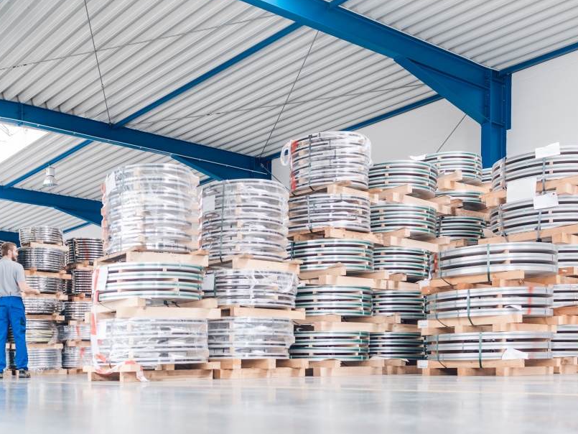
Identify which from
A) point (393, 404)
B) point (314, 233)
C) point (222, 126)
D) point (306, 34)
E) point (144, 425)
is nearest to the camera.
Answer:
point (144, 425)

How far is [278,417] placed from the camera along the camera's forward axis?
2222mm

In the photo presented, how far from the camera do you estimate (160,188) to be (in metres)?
6.55

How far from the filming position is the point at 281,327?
22.7ft

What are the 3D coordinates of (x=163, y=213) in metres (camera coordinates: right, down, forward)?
(-1.12, -0.04, 6.51)

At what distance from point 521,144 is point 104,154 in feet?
35.8

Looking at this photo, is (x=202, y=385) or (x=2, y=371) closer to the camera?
(x=202, y=385)

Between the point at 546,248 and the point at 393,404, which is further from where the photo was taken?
the point at 546,248

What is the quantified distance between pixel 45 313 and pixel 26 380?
5613 millimetres

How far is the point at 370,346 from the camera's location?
7.95 meters

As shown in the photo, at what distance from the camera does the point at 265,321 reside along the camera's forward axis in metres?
6.82

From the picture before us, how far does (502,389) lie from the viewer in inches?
153

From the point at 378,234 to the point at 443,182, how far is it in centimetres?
129

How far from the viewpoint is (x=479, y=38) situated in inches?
477

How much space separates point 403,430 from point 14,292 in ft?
28.1

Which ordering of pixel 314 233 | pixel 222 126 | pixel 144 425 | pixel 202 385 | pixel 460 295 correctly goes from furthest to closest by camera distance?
pixel 222 126 → pixel 314 233 → pixel 460 295 → pixel 202 385 → pixel 144 425

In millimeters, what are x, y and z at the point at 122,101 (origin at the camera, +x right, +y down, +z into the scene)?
(-3502, -2423, 15370)

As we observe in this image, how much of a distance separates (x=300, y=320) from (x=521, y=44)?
7.34 metres

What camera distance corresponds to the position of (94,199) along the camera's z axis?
23.2 meters

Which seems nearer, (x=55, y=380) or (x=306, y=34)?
(x=55, y=380)

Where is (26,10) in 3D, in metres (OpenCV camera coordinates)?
(-4.17, -3.28, 11.62)

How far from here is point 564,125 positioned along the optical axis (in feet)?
39.1

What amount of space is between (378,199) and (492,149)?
15.9ft
